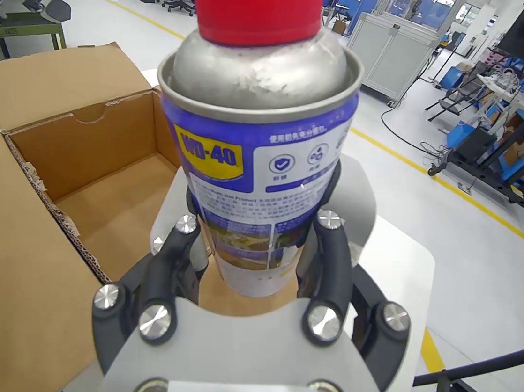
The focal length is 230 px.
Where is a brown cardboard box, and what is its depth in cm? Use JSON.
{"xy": [85, 152], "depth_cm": 37.5}
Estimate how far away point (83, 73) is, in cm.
35.7
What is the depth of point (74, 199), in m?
0.387
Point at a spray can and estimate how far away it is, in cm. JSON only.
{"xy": [260, 97], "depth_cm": 5.7}
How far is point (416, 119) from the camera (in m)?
2.889
